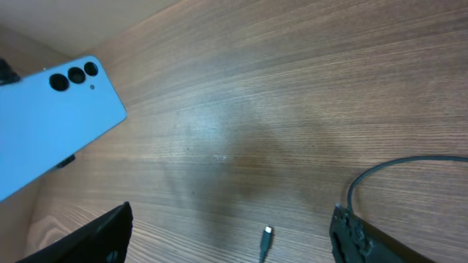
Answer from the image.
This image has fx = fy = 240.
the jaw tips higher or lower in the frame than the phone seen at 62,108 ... Lower.
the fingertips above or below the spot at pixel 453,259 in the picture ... Above.
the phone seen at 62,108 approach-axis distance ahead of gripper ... 5 inches.
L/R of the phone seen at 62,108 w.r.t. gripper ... Left.
